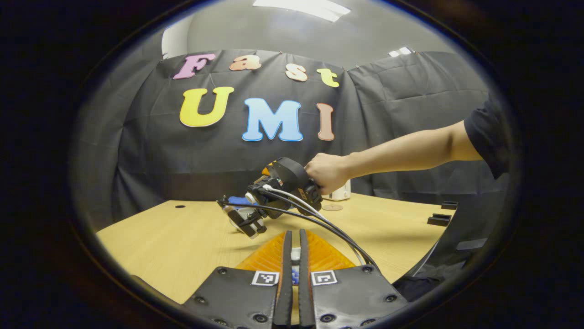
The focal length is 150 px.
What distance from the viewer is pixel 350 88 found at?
1.102 metres

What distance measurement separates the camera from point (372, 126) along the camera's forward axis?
983mm

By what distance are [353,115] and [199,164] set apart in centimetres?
120.3

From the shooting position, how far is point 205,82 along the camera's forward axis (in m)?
0.736

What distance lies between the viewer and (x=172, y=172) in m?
0.664

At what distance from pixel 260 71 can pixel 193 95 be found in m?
0.542

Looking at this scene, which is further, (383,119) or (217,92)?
(383,119)

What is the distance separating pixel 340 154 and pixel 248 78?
0.948 m

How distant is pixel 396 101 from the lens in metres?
0.781

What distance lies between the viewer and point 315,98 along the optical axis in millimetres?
1007

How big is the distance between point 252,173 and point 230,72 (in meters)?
0.886

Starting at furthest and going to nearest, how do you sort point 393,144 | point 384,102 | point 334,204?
point 384,102 → point 334,204 → point 393,144

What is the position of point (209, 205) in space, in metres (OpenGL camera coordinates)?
(-0.444, -0.226, -0.668)

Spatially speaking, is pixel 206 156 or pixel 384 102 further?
pixel 384 102

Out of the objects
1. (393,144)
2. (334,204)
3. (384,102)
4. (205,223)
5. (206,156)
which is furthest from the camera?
(384,102)

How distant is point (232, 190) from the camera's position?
79.5 centimetres

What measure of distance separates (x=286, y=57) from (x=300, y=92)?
491 mm

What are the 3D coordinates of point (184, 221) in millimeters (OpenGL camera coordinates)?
(-418, -232, -411)

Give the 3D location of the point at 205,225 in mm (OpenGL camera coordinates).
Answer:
(-311, -230, -417)

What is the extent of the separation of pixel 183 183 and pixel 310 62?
153.3cm

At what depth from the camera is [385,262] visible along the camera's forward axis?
0.629 feet

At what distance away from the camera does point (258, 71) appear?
2.849ft

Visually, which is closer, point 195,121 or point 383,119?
point 195,121
